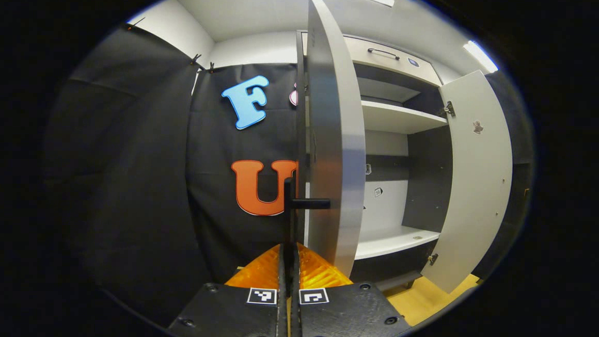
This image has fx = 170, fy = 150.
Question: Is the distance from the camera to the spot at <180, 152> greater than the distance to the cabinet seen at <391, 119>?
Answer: Yes.

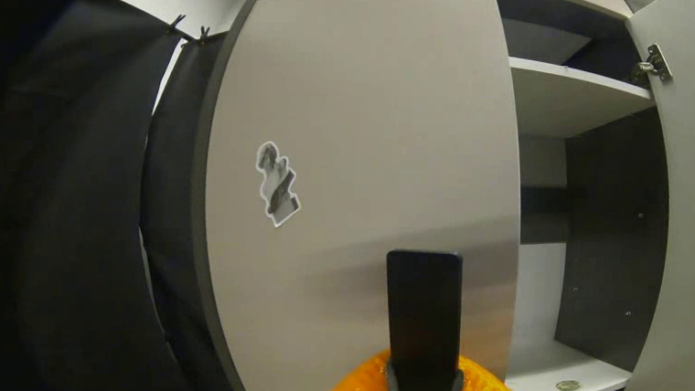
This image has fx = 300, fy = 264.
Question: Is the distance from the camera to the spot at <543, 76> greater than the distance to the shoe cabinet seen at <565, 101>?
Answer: No.

